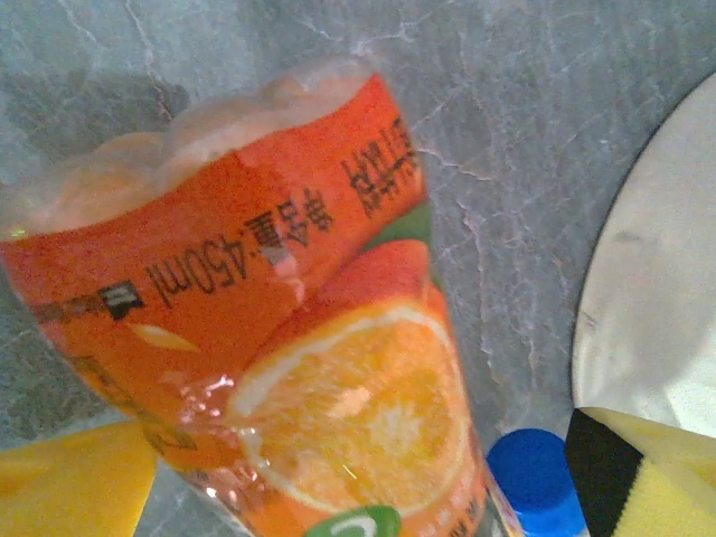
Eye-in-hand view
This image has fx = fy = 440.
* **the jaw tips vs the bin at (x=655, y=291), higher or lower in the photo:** lower
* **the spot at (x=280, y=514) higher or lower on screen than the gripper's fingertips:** lower
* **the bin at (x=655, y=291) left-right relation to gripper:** right
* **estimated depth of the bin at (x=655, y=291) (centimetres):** 15
